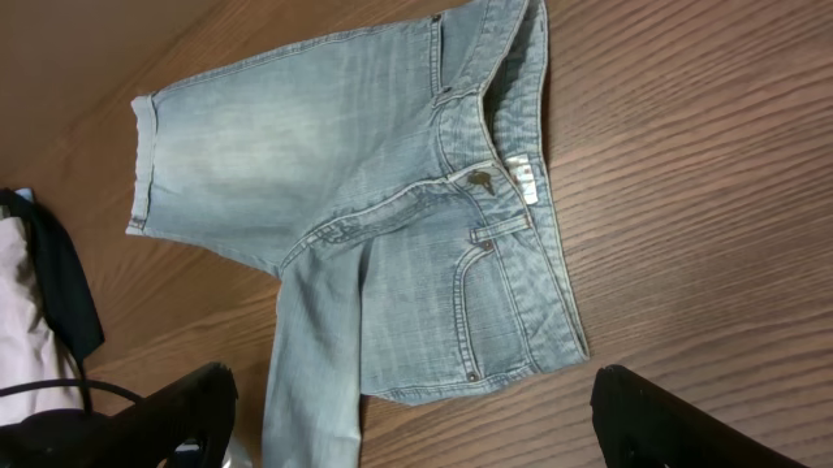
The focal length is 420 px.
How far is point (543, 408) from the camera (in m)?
0.350
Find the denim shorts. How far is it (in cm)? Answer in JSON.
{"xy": [340, 164], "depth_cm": 44.6}
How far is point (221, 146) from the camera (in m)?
0.516
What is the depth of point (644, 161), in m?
0.332
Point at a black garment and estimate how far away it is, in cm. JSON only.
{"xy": [70, 313], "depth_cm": 59.8}
